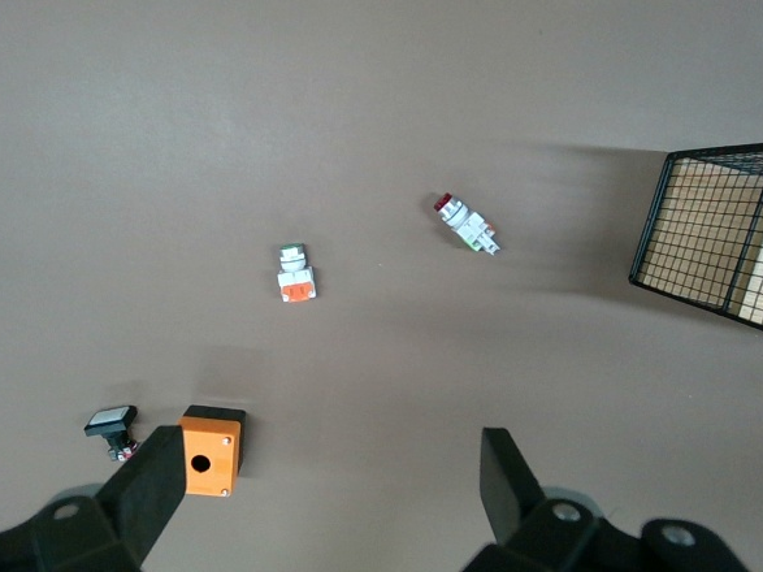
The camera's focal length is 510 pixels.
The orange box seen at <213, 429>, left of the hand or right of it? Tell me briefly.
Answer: Left for the orange box seen at <213, 429>.
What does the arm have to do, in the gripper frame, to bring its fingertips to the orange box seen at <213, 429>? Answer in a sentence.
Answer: It's 16.0 cm left, 15.7 cm down and 38.8 cm forward in the gripper's frame.
